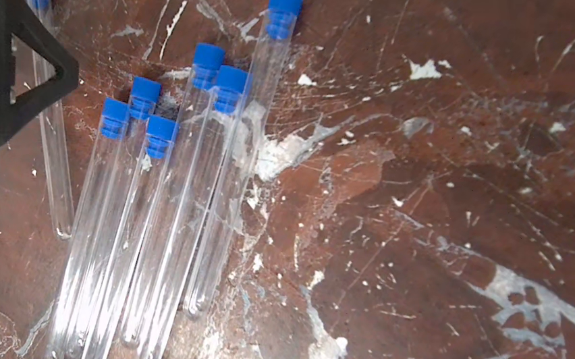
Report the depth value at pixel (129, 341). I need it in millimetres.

246

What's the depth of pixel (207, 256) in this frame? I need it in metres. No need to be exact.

0.24

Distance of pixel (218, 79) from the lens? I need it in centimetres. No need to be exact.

23

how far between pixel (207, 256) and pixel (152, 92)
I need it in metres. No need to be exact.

0.09

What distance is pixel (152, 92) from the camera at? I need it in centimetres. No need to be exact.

24

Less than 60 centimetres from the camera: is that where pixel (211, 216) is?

yep

